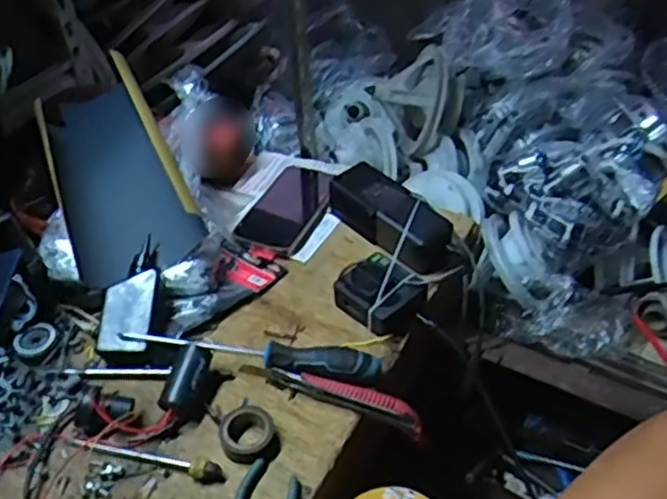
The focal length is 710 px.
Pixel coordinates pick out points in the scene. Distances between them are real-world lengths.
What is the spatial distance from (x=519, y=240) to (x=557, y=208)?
0.202ft

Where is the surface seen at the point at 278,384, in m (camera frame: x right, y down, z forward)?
(-0.054, 0.132, 0.694)

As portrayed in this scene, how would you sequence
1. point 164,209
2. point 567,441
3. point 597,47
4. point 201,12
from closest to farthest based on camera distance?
point 164,209 < point 567,441 < point 597,47 < point 201,12

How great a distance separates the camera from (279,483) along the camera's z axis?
2.075ft

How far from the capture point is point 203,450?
0.652m

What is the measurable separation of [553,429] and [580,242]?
242 mm

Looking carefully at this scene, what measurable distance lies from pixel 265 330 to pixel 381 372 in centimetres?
13.9

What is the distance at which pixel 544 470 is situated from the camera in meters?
0.901

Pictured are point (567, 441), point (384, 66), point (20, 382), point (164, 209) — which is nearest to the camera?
point (20, 382)

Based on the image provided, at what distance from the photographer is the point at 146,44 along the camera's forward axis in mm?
1118

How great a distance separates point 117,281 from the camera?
745 mm

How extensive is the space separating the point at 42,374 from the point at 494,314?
0.541 metres

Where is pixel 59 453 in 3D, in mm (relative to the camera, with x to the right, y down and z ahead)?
(-254, 189, 657)

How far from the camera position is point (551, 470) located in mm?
899

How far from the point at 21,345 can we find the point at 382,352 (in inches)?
14.68

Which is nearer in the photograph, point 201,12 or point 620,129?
point 620,129

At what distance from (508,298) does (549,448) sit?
19.9 centimetres

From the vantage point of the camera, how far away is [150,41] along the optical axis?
1.117 metres

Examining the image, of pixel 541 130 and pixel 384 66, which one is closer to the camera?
pixel 541 130

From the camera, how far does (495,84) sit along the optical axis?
99.0cm

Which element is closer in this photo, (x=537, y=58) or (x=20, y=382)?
(x=20, y=382)

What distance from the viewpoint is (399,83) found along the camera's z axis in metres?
1.055

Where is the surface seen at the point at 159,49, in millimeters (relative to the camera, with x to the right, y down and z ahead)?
(-281, -323, 1144)
